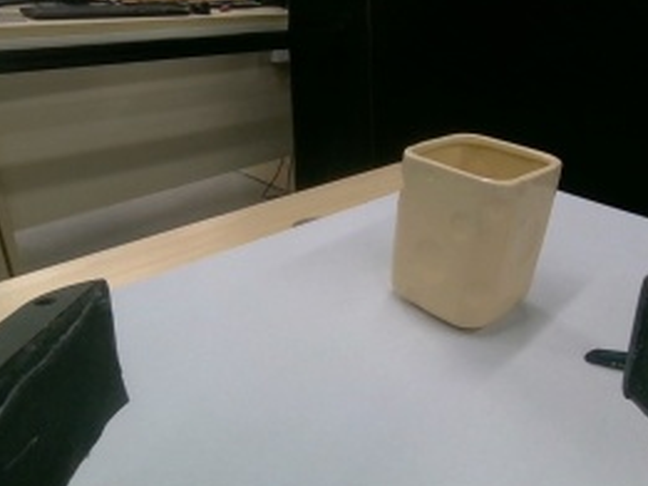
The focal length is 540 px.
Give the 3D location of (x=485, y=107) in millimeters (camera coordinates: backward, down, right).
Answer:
(-1084, -269, 321)

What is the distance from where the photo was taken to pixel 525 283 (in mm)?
371

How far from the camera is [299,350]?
1.101 feet

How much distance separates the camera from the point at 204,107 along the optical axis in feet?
5.434

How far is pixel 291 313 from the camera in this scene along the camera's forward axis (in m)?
0.372

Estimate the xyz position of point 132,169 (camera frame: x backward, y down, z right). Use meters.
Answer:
(-1.567, -0.212, -0.556)

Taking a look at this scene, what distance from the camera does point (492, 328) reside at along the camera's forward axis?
36.6 cm

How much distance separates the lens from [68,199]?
1.473m

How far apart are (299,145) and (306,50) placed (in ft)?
0.802

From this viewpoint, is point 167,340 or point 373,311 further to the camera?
point 373,311

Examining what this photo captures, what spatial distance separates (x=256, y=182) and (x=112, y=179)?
529 mm

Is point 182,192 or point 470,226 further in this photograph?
point 182,192

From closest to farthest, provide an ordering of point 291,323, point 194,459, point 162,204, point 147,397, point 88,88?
point 194,459 → point 147,397 → point 291,323 → point 88,88 → point 162,204

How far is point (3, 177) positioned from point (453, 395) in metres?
1.376

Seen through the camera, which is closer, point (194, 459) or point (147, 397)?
point (194, 459)

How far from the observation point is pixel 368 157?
139.0 cm

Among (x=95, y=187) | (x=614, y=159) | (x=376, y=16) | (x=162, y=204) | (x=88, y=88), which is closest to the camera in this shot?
(x=614, y=159)

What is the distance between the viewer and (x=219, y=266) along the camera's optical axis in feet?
1.396

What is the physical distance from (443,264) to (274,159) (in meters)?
1.631

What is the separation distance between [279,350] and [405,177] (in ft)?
0.447

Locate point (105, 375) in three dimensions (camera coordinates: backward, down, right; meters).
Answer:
(-0.083, 0.021, -0.034)

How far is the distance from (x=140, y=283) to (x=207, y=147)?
137.8cm

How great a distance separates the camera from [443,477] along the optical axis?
10.03 inches
